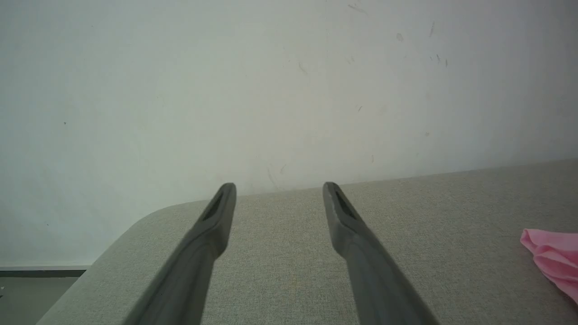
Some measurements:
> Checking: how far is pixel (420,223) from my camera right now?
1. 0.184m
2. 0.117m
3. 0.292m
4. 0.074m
3. 0.292m
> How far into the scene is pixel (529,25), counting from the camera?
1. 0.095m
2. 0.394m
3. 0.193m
2. 0.394m
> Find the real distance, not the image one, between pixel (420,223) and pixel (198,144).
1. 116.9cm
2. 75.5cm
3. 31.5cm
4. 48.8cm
4. 48.8cm
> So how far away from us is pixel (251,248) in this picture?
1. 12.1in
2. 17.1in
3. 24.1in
1. 12.1in
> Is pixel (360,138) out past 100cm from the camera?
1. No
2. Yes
1. No
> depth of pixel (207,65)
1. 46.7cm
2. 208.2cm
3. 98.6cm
1. 46.7cm
